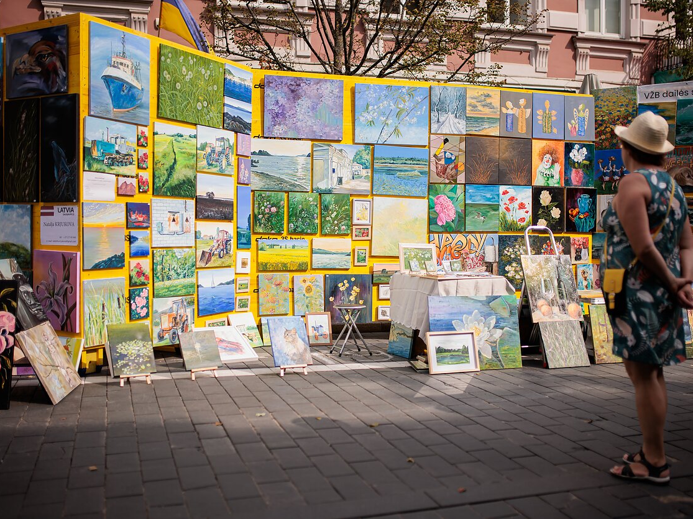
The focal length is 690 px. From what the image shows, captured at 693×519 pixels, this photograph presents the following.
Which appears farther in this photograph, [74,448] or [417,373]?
[417,373]

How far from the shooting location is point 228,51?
1455 cm

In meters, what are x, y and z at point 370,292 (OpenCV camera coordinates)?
(0.32, 0.45, 9.29)

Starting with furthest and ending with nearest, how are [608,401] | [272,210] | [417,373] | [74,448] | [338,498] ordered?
[272,210] > [417,373] > [608,401] > [74,448] > [338,498]

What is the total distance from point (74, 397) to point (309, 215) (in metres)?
4.02

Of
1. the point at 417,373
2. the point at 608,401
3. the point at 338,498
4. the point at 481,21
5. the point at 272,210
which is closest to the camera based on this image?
the point at 338,498

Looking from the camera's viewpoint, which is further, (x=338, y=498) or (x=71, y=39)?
(x=71, y=39)

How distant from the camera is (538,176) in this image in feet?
32.4

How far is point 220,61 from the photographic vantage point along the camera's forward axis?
26.8ft

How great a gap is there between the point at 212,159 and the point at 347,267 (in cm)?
231

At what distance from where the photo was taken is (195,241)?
312 inches

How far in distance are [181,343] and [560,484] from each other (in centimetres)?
403

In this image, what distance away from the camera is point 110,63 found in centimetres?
686

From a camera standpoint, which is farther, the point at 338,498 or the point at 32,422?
the point at 32,422

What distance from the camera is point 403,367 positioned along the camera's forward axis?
726cm

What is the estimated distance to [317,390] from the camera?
6.12m

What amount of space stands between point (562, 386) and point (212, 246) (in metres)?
4.19

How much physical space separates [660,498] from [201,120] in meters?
6.15

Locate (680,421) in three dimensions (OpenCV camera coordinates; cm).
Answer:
(251, 122, 515)

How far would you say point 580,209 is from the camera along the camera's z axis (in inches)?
399

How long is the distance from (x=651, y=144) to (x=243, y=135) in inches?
220

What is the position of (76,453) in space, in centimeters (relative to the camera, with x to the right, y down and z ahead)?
(-170, 122, 436)

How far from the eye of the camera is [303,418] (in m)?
5.17
